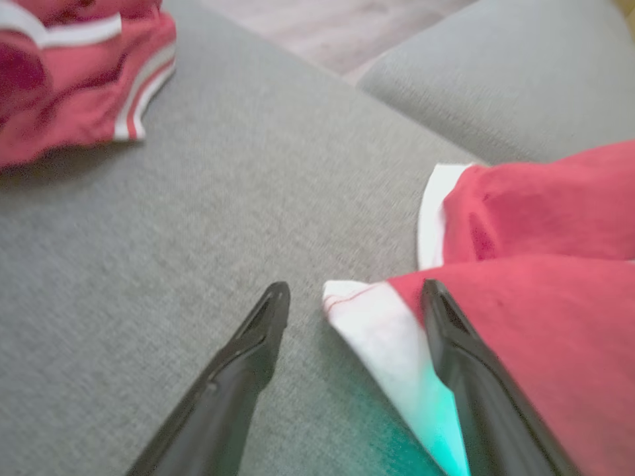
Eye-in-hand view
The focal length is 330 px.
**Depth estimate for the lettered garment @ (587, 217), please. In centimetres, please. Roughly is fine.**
11

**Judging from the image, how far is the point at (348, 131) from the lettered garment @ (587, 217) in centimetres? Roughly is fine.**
15

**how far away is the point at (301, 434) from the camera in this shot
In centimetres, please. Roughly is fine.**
10

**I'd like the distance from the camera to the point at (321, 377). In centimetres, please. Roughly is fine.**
11

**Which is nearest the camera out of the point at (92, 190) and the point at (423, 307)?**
point at (423, 307)

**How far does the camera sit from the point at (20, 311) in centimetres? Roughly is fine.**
11

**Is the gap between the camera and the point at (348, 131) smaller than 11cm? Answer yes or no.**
No.

